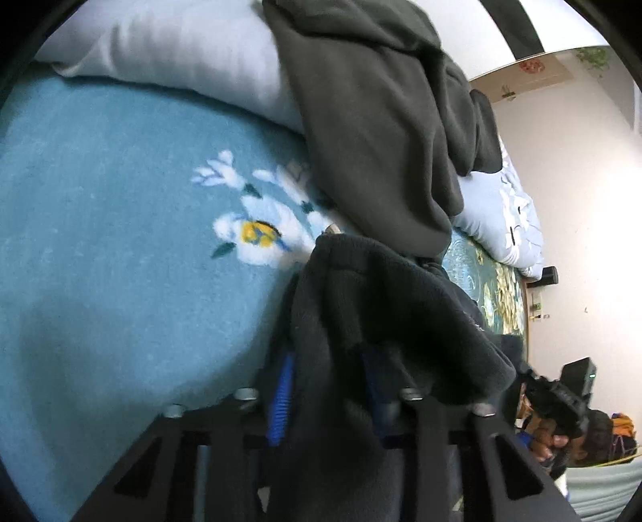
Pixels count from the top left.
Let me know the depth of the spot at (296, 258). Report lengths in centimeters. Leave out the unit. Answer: 15.5
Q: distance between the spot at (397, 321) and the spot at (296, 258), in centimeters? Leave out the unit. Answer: 7.3
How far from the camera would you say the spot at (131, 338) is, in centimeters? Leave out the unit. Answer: 9.2
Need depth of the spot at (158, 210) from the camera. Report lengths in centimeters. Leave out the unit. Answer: 10.6
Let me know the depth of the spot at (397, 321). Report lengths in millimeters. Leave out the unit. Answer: 121
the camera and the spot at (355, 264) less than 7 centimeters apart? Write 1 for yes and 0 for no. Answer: 0
